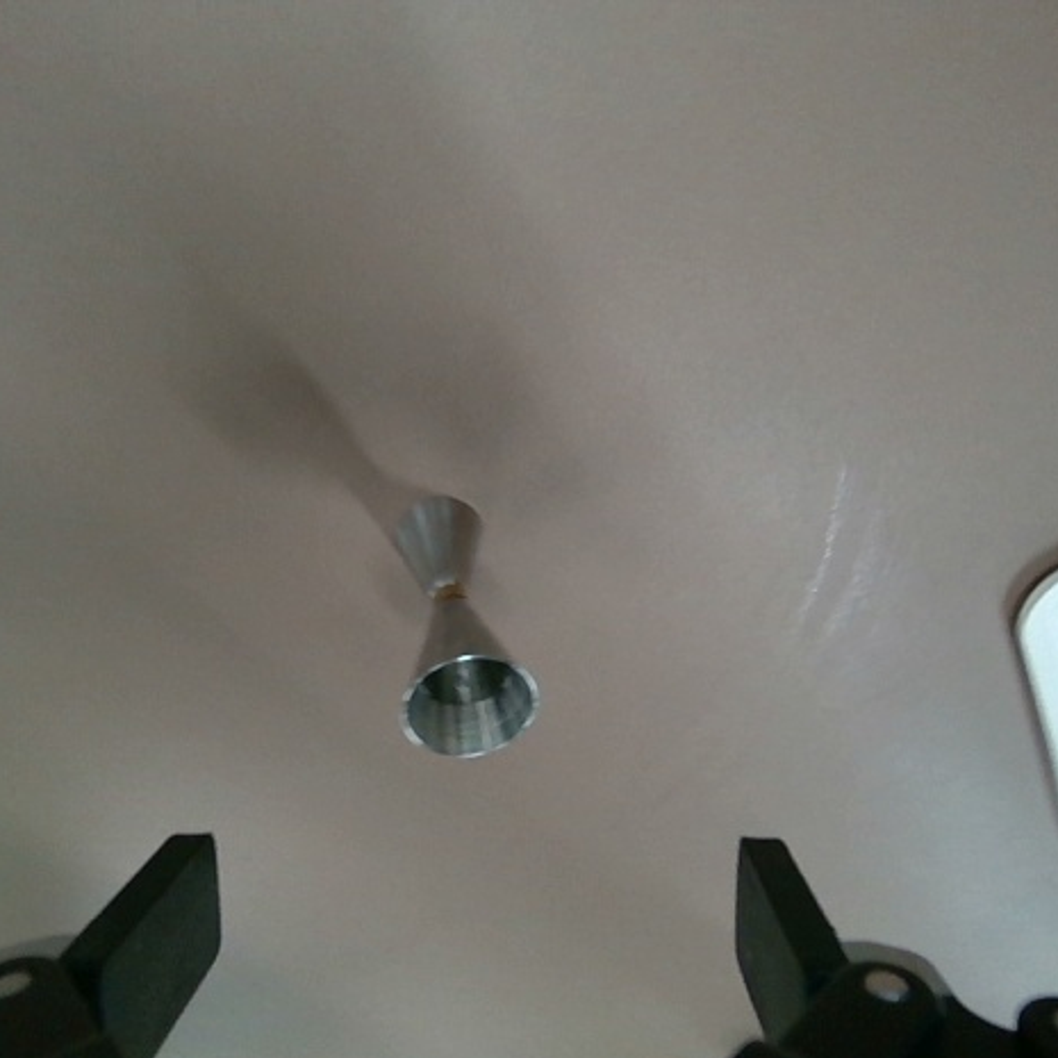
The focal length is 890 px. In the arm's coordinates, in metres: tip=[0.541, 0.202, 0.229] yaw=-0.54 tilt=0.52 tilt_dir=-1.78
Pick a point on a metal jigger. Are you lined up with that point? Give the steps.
Metal jigger: at (472, 699)
Where the gripper would land: (397, 399)
Gap right in the image ≈ 0.014 m
Gap up in the image ≈ -0.079 m
Image right, in the arm's axes = (cos(yaw), sin(yaw)) = (cos(-0.54), sin(-0.54)) = (0.858, -0.514)
Image up, in the arm's axes = (-sin(yaw), cos(yaw)) = (0.514, 0.858)
Move = gap right × image right + gap up × image up = 0.014 × (0.858, -0.514) + (-0.079) × (0.514, 0.858) = (-0.029, -0.075) m
New position = tip + move = (0.541, 0.202) + (-0.029, -0.075) = (0.512, 0.127) m
Distance to move = √((-0.029)² + (-0.075)²) = 0.080 m
Lined up (within 0.02 m)? 0.080 ≥ 0.02, so no
